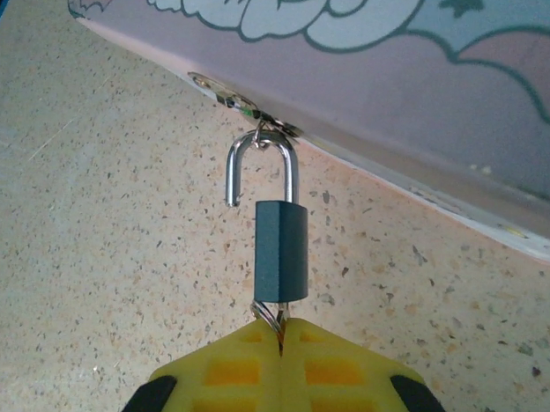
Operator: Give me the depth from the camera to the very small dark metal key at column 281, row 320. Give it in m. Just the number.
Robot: 0.085
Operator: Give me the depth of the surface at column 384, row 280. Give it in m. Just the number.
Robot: 0.116
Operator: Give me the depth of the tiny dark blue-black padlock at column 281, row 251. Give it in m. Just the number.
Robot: 0.083
